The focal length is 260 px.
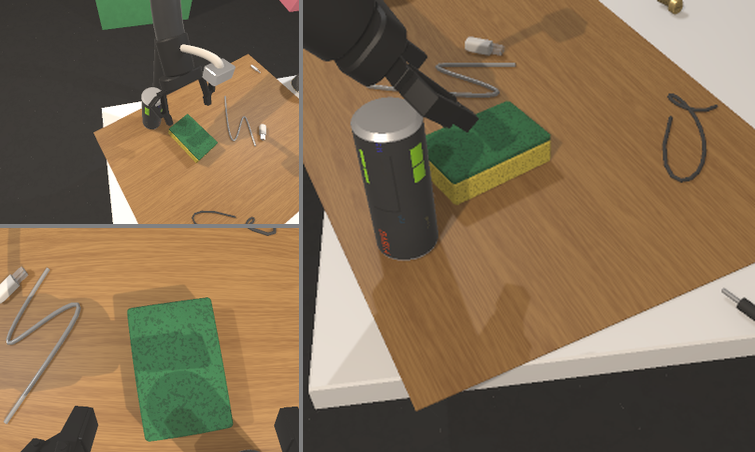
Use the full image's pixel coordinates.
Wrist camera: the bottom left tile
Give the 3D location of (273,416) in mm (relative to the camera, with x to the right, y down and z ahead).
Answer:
(116, 74, 224)

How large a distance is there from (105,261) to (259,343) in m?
0.176

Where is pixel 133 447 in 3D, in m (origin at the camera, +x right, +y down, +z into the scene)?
(-0.016, 0.099, 0.229)

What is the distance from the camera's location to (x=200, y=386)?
20.3cm

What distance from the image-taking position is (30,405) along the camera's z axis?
9.54 inches

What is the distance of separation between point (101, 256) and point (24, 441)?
20.8cm

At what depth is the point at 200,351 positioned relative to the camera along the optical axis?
0.208 metres

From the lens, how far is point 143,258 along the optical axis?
0.262m

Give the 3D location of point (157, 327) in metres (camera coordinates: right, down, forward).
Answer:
(0.006, -0.010, 0.215)

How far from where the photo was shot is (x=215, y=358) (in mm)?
206

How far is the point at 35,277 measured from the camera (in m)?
0.268

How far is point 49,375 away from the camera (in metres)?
0.246

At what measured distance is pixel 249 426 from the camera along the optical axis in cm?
22.4

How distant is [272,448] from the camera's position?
0.218 metres
